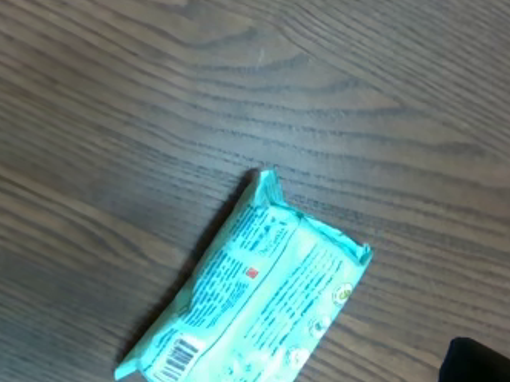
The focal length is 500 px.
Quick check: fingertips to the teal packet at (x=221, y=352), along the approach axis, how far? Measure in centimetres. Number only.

11.4

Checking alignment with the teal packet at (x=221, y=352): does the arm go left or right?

right

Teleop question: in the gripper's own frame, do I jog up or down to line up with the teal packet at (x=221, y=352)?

down

